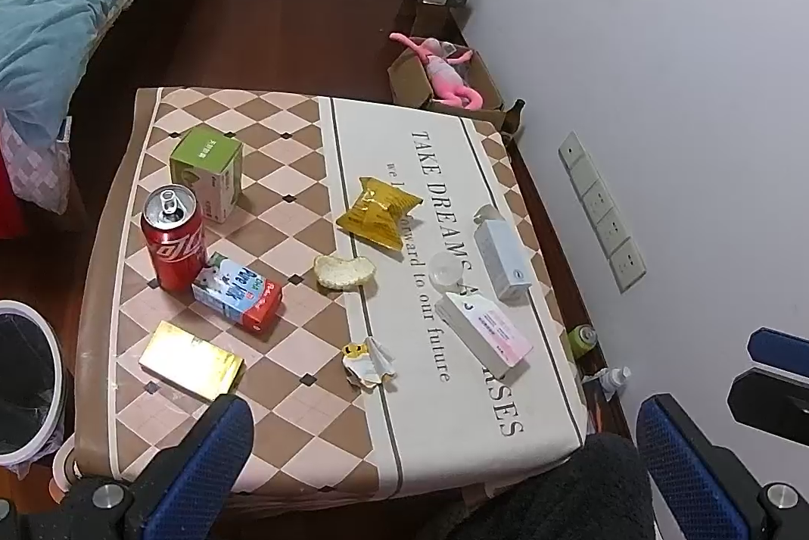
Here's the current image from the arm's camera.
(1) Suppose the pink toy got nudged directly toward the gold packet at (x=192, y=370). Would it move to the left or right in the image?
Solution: left
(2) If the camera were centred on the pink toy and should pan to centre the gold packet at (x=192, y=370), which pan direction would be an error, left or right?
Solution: right
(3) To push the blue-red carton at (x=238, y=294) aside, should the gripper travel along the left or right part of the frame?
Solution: left
